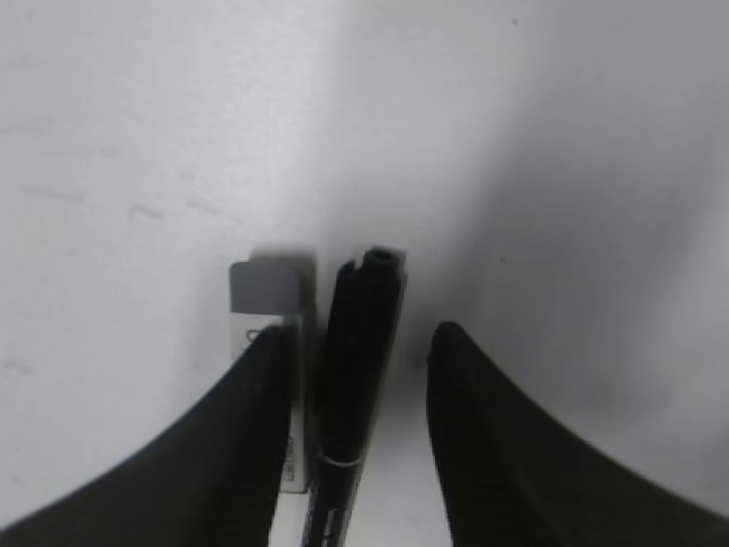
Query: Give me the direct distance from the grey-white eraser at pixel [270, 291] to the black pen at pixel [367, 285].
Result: Around 0.8 inches.
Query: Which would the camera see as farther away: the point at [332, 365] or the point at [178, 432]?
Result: The point at [332, 365].
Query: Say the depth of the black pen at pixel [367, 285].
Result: Around 4.1 inches.
